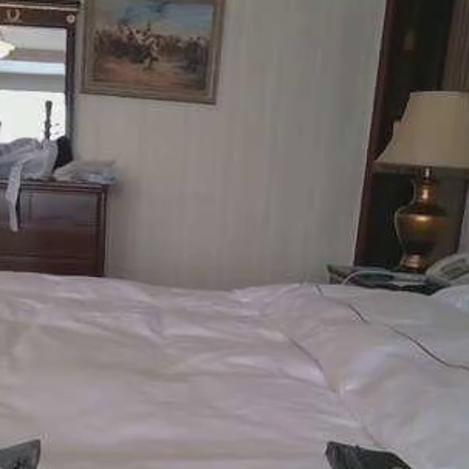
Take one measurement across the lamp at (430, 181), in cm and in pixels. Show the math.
Actual span ≈ 57.3 cm
Opposite edges: (416, 93), (440, 234)
Span in pixels = √((440 - 416)² + (234 - 93)²) = 143 px
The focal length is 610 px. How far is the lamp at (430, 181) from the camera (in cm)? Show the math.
Distance = focal length · actual span / span in pixels = 610 · 57.3 / 143 = 244.4 cm
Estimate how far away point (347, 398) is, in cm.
90.1
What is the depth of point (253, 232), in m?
3.841
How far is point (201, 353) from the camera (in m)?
1.110
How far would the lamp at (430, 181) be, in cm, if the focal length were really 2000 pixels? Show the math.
Distance = focal length · actual span / span in pixels = 2000 · 57.3 / 143 = 801.4 cm
